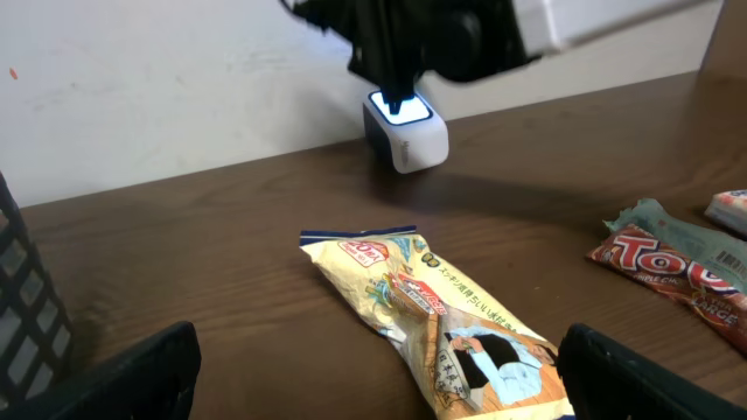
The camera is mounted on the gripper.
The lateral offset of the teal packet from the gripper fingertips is 11in right.
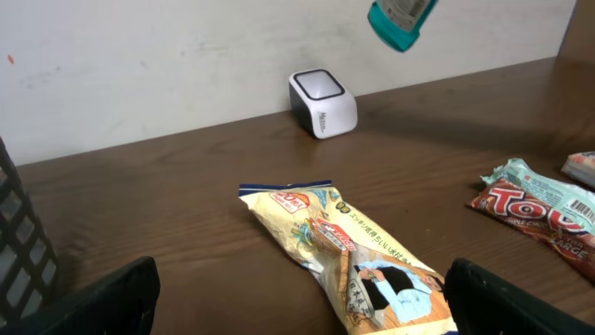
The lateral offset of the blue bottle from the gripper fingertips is 5in right.
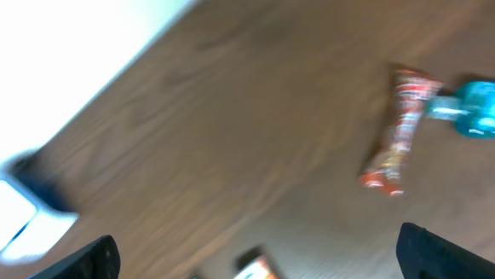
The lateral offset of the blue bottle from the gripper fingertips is 12in right.
